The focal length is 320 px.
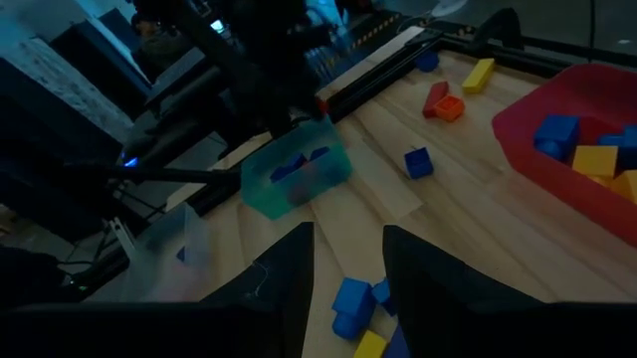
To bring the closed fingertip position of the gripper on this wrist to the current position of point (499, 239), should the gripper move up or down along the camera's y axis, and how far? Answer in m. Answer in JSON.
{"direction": "down", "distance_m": 0.043}

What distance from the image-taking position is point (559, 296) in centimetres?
27.5

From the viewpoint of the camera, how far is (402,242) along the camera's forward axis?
0.292 ft

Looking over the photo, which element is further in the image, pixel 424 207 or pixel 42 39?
pixel 42 39

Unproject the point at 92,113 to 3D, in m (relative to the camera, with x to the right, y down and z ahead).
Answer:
(-2.738, -0.799, 3.818)

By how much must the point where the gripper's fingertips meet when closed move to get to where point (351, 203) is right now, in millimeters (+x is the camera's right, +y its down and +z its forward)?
(36, 16, 376)

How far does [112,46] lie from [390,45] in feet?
13.796

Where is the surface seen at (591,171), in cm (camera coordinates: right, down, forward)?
(25.5, -0.9, 30.1)

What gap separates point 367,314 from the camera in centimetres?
33.8

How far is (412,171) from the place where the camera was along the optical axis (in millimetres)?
445

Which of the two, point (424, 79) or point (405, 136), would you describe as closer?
point (405, 136)

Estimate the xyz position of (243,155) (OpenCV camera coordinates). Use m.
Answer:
(-0.185, -0.060, 0.769)

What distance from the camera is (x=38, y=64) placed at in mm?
3566

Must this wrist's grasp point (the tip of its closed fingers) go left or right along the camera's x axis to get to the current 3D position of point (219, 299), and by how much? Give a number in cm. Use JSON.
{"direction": "left", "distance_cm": 2.9}

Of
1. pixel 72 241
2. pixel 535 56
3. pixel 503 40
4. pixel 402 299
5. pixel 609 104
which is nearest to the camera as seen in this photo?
pixel 402 299

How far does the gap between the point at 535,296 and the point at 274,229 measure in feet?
1.205

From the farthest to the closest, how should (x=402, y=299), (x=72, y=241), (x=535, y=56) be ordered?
1. (x=72, y=241)
2. (x=535, y=56)
3. (x=402, y=299)

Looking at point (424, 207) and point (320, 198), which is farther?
point (320, 198)

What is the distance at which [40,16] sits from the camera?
3630mm

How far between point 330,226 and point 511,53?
39.6 cm

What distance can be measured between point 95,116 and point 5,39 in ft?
3.511

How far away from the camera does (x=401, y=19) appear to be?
3.079m

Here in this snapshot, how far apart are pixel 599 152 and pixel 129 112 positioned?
472.0 centimetres

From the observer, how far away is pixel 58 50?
3.693 meters

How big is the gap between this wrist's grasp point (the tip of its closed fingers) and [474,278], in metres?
0.047

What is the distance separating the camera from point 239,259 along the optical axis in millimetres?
528

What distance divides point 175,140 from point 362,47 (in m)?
2.597
